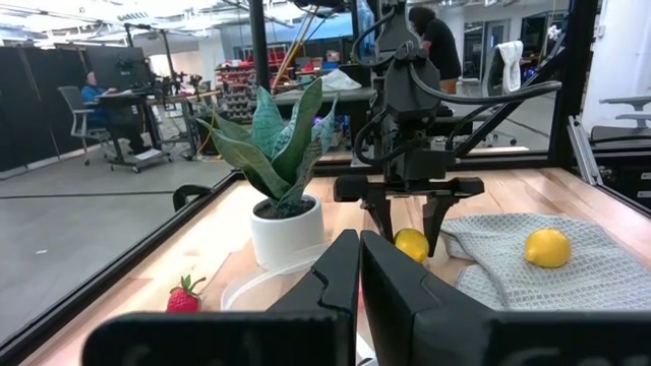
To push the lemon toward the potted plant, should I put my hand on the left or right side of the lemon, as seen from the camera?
right
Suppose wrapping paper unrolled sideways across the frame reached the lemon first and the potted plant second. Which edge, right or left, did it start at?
right
